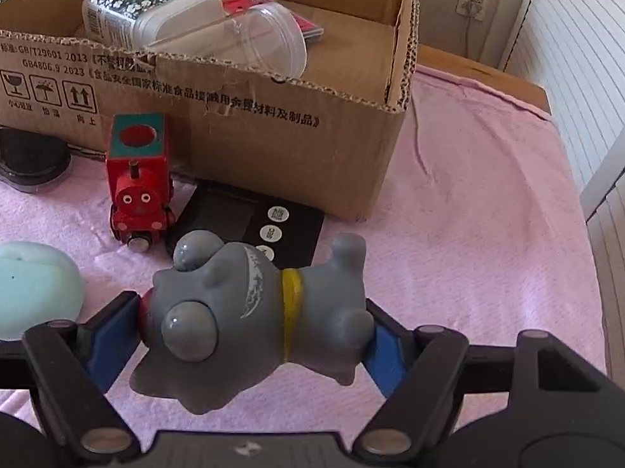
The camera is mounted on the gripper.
Since the red toy train at pixel [138, 184] won't move, the grey toy dog at pixel [258, 318] must go to the left in the image to meet it.
Toward the grey toy dog at pixel [258, 318], the red toy train at pixel [138, 184] must move in the image in this vertical direction: down.
With the grey toy dog at pixel [258, 318] as reference, camera depth of the red toy train at pixel [138, 184]: farther.
